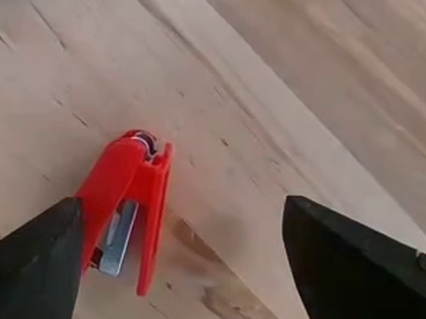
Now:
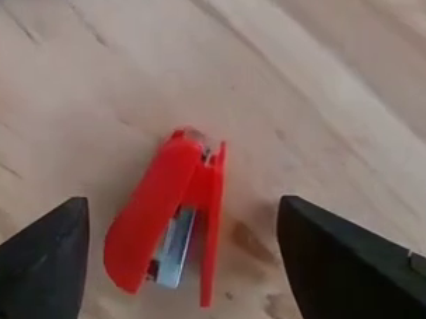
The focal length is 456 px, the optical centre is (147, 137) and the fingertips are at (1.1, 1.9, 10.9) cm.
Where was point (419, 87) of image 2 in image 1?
[351, 106]
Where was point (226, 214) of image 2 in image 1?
[169, 210]
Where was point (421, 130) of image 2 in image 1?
[350, 145]
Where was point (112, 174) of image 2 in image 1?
[67, 167]
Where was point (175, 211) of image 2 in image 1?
[118, 205]
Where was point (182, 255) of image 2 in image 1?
[123, 246]
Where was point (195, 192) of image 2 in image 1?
[137, 188]
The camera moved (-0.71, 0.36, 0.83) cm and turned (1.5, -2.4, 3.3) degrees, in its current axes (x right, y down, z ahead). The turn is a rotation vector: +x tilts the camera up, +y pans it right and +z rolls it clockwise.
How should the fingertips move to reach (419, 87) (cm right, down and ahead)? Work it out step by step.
Match in image 1: (351, 106)
Lens distortion: small
Without the rotation = (351, 106) rotated by (-1.5, 2.4, -3.3) degrees = (372, 105)
Parallax in x = 372 − 419 = -47 px
Pixels from centre = 372 − 147 = 225 px
Depth = (focal length × move right − pixels from centre × move ahead) / parallax = (456 × (-0.71) − 225 × 0.83) / (-47) = (-323.76 − 186.75) / (-47) = -510.51 / (-47) = 10.9 cm
Right of the camera = (x − centre x) × depth / focal length = (419 − 147) × 10.9 / 456 = 6.5 cm
Down from the camera = (y − centre y) × depth / focal length = (87 − 137) × 10.9 / 456 = -1.2 cm
From the fingertips = (right, down, depth) − fingertips = (6.5, -1.2, 10.9) − (1.1, 1.9, 10.9) = (5.4, -3.1, 0.0) cm
Is that point where the fingertips would close? no
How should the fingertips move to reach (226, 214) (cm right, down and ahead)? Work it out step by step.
Match in image 1: (169, 210)
Lens distortion: small
Without the rotation = (169, 210) rotated by (-1.5, 2.4, -3.3) degrees = (193, 221)
Parallax in x = 193 − 226 = -33 px
Pixels from centre = 193 − 147 = 46 px
Depth = (focal length × move right − pixels from centre × move ahead) / parallax = (456 × (-0.71) − 46 × 0.83) / (-33) = (-323.76 − 38.18) / (-33) = -361.94 / (-33) = 11.0 cm
Right of the camera = (x − centre x) × depth / focal length = (226 − 147) × 11.0 / 456 = 1.9 cm
Down from the camera = (y − centre y) × depth / focal length = (214 − 137) × 11.0 / 456 = 1.9 cm
From the fingertips = (right, down, depth) − fingertips = (1.9, 1.9, 11.0) − (1.1, 1.9, 10.9) = (0.8, 0.0, 0.1) cm
Is that point where the fingertips would close? yes
